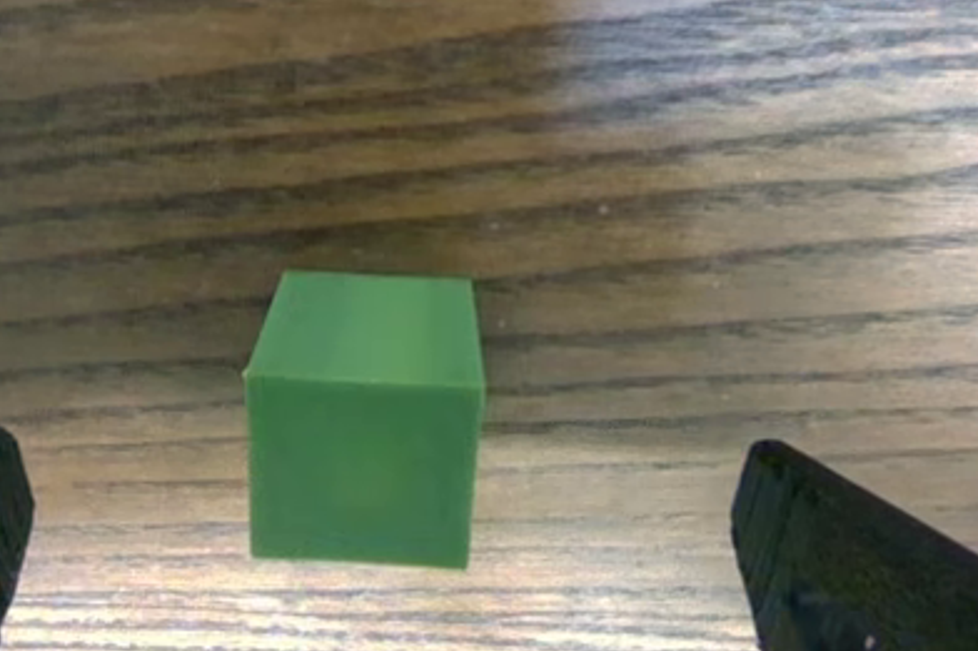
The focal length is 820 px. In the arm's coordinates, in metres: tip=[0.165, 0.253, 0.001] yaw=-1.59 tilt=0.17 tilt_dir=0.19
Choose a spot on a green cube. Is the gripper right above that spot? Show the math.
Green cube: at (363, 420)
Spot straight below the gripper: (380, 481)
Offset right in the picture ≈ -0.002 m
Offset up in the picture ≈ 0.013 m
Picture right, in the arm's axes = (cos(yaw), sin(yaw)) = (cos(-1.59), sin(-1.59)) = (-0.019, -1.000)
Picture up, in the arm's axes = (-sin(yaw), cos(yaw)) = (1.000, -0.019)
Move = offset right × picture right + offset up × picture up = -0.002 × (-0.019, -1.000) + 0.013 × (1.000, -0.019) = (0.013, 0.002) m
Target = tip + move = (0.165, 0.253) + (0.013, 0.002) = (0.178, 0.255) m
Distance to move = √(0.013² + 0.002²) = 0.013 m
Lined up (within 0.02 m)? 0.013 < 0.02, so yes
